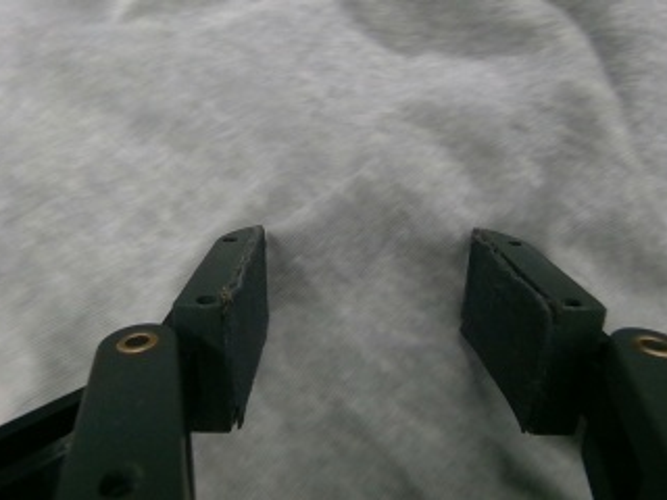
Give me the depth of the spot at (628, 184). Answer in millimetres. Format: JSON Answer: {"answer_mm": 103}
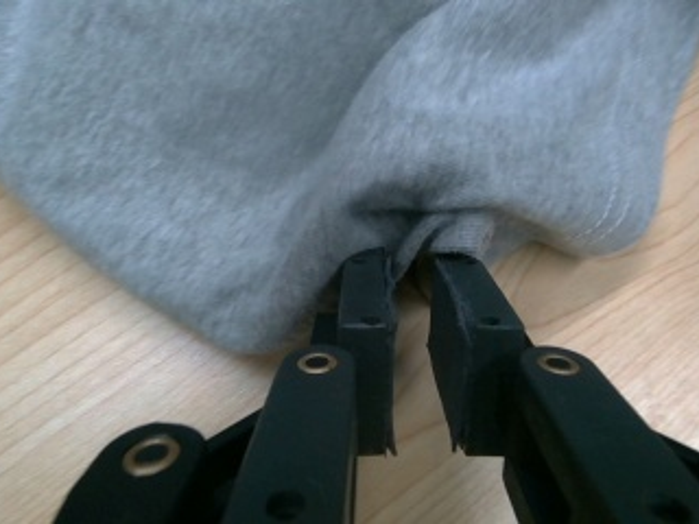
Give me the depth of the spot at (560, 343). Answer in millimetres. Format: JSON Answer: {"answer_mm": 118}
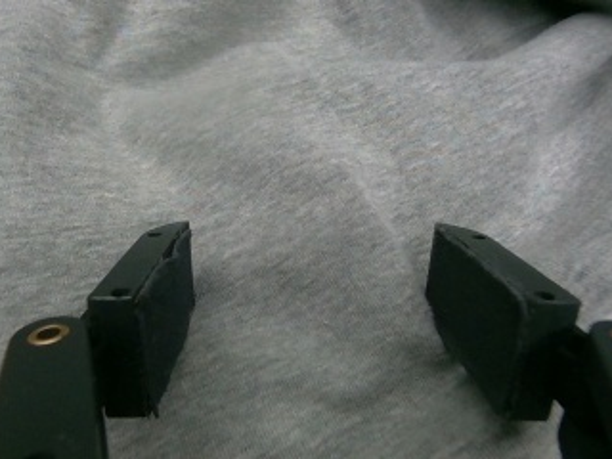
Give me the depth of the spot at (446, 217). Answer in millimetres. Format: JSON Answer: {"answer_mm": 107}
